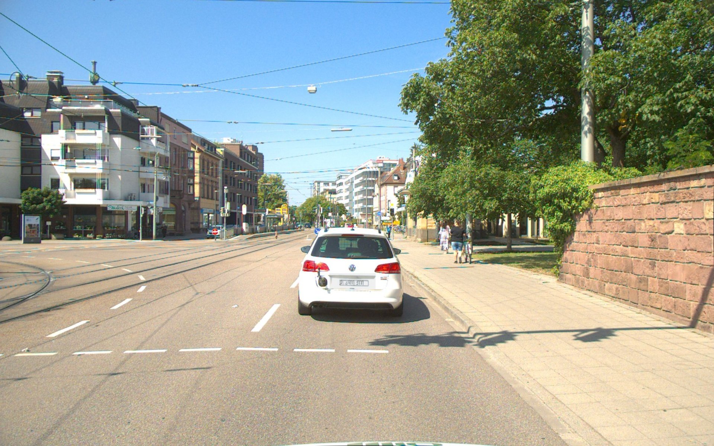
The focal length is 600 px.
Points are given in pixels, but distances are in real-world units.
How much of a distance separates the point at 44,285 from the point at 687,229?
48.7 ft

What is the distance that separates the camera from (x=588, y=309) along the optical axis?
9.84 metres

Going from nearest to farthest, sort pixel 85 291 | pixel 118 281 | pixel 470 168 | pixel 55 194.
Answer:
pixel 85 291 → pixel 118 281 → pixel 470 168 → pixel 55 194

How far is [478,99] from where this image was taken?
58.0 ft

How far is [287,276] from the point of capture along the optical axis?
1734 cm

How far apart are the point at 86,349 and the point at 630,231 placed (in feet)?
28.3

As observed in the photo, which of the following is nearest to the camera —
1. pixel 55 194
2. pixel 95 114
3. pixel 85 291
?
pixel 85 291

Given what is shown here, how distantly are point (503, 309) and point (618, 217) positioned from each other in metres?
2.80

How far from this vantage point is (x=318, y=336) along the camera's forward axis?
814cm

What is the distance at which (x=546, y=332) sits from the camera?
26.7 feet

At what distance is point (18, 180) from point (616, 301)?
63.1 m

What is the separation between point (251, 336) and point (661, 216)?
21.0 ft

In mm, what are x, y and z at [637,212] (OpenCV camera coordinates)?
(4584, -108, 10030)

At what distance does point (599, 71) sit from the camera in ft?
47.3

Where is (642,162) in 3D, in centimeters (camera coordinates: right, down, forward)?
(647, -125, 1393)

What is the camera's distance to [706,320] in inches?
317

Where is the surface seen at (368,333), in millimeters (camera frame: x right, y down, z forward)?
(77, 1506, 8290)

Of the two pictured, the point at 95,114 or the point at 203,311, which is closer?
the point at 203,311

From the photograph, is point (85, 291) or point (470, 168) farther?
point (470, 168)

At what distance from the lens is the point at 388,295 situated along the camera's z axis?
354 inches

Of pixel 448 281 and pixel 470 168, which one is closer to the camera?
pixel 448 281

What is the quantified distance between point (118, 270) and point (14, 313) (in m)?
10.4

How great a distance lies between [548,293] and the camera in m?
11.7
